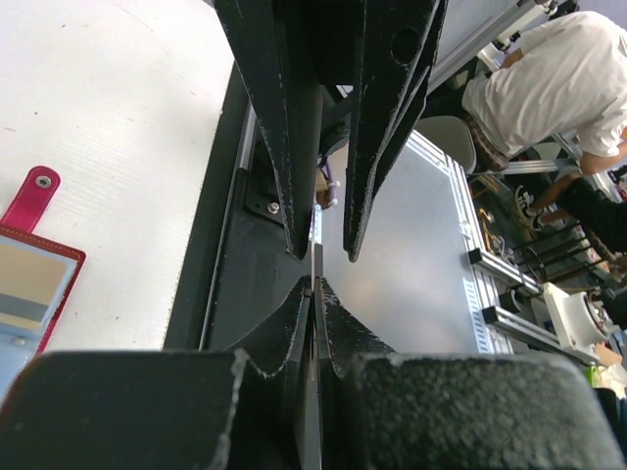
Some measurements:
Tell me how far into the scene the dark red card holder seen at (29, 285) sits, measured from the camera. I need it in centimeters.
About 26.8cm.
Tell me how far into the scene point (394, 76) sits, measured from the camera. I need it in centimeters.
About 11.0cm.
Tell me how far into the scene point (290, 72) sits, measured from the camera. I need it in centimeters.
About 11.7cm.
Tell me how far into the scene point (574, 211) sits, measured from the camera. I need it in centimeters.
About 300.5cm.
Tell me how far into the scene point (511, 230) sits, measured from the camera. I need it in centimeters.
About 331.4cm.
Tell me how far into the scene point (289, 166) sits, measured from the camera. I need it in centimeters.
About 13.2cm.
